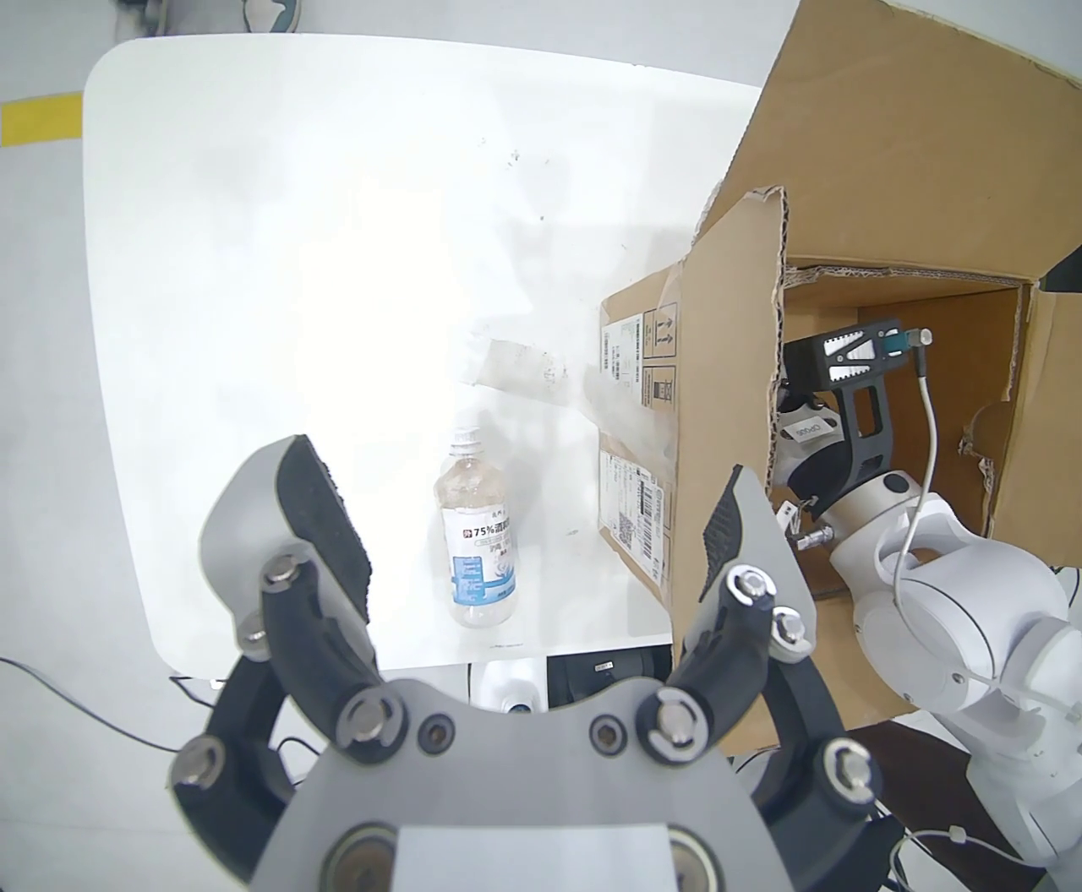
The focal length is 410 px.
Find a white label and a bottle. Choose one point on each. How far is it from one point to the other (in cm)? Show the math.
White label: at (478, 534), depth: about 35.1 cm
Bottle: at (471, 493), depth: about 35.0 cm
Offset in the image plane: about 3.6 cm
Depth offset = 35.1 - 35.0 = 0.1 cm
Total distance = sqrt(offset in the image plane^2 + depth offset^2) = sqrt(3.6^2 + 0.1^2) = 3.6 cm
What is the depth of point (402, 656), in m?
0.430
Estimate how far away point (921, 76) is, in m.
0.166
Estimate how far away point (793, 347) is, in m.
0.251
